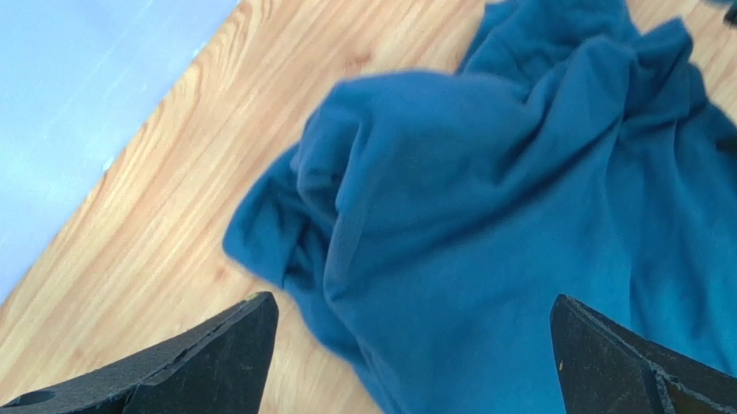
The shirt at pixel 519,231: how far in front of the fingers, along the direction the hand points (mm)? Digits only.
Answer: 71
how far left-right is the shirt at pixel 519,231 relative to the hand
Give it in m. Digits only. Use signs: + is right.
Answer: 0.046
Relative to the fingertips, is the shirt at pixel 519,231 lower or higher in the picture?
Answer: higher
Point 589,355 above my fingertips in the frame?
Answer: no
